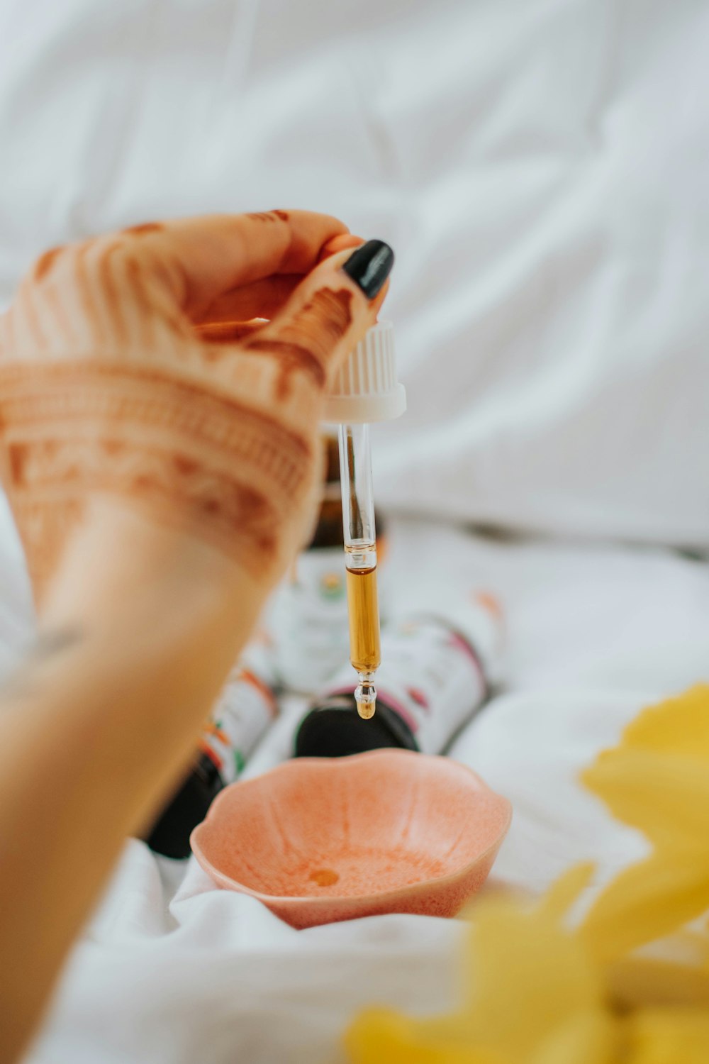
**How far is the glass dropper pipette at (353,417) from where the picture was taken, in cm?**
30.9 cm.

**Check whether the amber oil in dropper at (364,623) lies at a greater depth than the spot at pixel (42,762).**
Yes.

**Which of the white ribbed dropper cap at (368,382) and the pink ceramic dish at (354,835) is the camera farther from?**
The pink ceramic dish.

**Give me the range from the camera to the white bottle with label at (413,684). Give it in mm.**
401 mm.

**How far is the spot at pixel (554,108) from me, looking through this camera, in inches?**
20.2 in.

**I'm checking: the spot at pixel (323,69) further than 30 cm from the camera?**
Yes.

